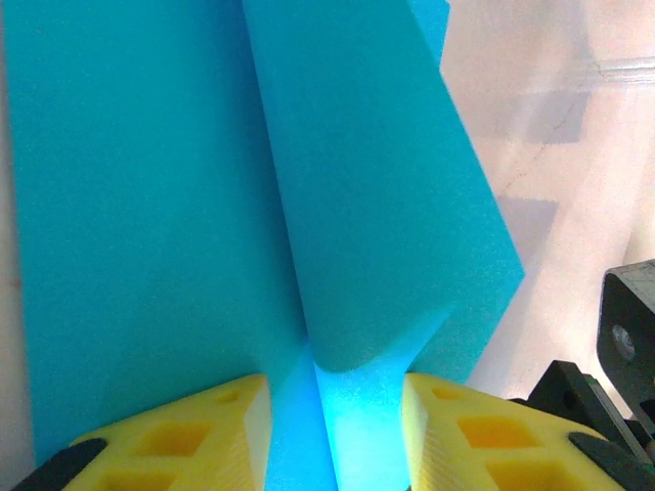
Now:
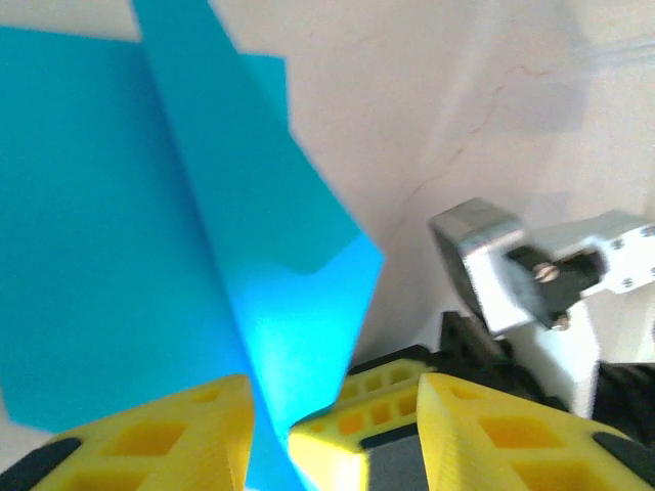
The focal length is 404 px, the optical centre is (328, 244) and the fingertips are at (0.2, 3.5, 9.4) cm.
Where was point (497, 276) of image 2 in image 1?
out of view
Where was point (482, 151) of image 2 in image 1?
[557, 151]
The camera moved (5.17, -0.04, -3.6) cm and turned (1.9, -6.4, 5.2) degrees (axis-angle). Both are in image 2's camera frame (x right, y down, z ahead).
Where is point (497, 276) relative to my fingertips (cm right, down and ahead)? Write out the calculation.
In image 1: out of view, so can't triangulate
Estimated depth ≈ 13.4 cm
Right of the camera = (x − centre x) × depth ÷ focal length = (497 − 328) × 13.4 ÷ 404 = 5.6 cm
Down from the camera = (y − centre y) × depth ÷ focal length = (276 − 244) × 13.4 ÷ 404 = 1.1 cm
Offset = (right, down, depth) − fingertips = (5.6, 1.1, 13.4) − (0.2, 3.5, 9.4) = (5.4, -2.4, 4.0) cm
Would closing now pinch that exact spot? no
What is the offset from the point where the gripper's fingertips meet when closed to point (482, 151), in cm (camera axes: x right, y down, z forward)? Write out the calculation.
In image 1: (557, 151)
Lens distortion: small
Corrected for the turn = (557, 151) rotated by (-1.9, 6.4, -5.2) degrees = (609, 135)
Disparity in x = 609 − 482 = 127 px
Pixels from centre = 609 − 328 = 281 px
Depth = (focal length × move right − pixels from centre × move ahead) ÷ disparity = (404 × 5.17 − 281 × (-3.6)) ÷ 127 = (2088.68 − (-1011.6)) ÷ 127 = 3100.28 ÷ 127 = 24.4 cm
Right of the camera = (x − centre x) × depth ÷ focal length = (482 − 328) × 24.4 ÷ 404 = 9.3 cm
Down from the camera = (y − centre y) × depth ÷ focal length = (151 − 244) × 24.4 ÷ 404 = -5.6 cm
Offset = (right, down, depth) − fingertips = (9.3, -5.6, 24.4) − (0.2, 3.5, 9.4) = (9.1, -9.1, 15.0) cm
Would closing now pinch that exact spot? no
